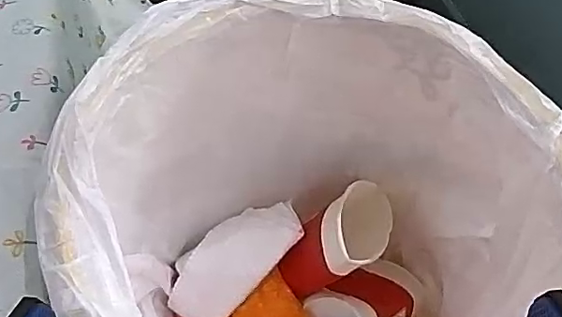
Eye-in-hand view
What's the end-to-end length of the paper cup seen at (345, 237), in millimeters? That's around 91 mm.
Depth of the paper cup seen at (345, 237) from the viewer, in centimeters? Somewhere near 36.3 cm.
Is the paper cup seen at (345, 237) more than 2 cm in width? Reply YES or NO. YES
